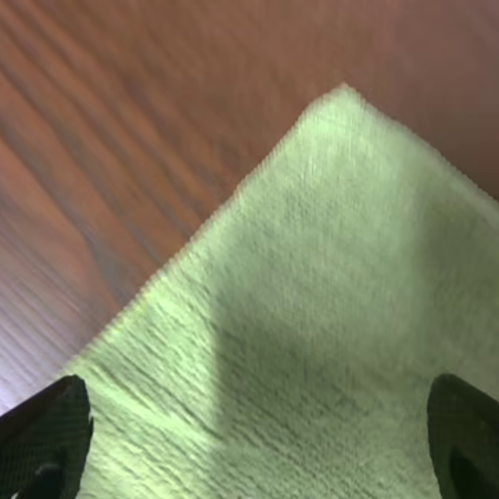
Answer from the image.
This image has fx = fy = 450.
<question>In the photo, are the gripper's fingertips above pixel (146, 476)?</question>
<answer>yes</answer>
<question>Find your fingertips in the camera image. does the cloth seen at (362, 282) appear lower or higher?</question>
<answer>higher</answer>
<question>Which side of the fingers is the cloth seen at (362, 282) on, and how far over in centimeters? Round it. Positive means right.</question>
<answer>4</answer>
